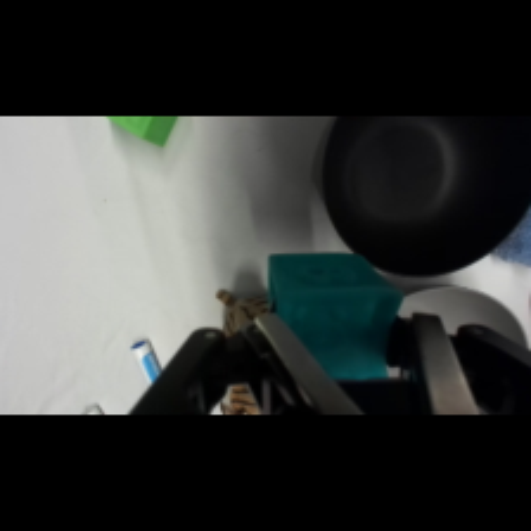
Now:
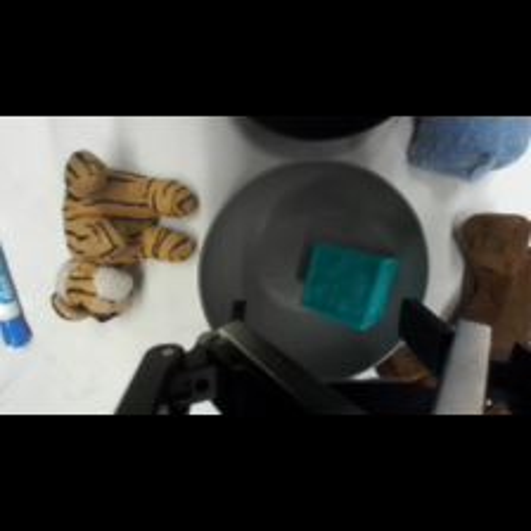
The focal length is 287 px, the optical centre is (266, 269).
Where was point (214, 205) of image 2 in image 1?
hidden
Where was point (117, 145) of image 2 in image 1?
[245, 274]
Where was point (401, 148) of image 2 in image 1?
hidden
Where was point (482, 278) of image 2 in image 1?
out of view
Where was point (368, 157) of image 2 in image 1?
hidden
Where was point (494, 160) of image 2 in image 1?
out of view
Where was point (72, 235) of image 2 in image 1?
hidden
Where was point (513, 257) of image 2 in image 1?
out of view
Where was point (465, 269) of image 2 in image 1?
out of view
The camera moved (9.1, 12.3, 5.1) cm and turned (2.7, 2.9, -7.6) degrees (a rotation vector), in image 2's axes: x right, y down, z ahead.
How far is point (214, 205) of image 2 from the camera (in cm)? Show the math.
In image 1: hidden, so can't triangulate
Estimated depth ≈ 26.2 cm
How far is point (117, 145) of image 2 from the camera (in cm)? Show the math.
In image 1: (245, 274)
Lens distortion: small
Without the rotation = (245, 274) rotated by (-2.7, -2.9, 7.6) degrees = (229, 284)
Parallax in y = 284 - 145 = 139 px
Pixels from centre = 284 - 269 = 15 px
Depth = (focal length · move down - pixels from centre · move ahead) / parallax = (287 · 12.3 - 15 · 5.1) / 139 = (3530.1 - 76.5) / 139 = 3453.6 / 139 = 24.8 cm
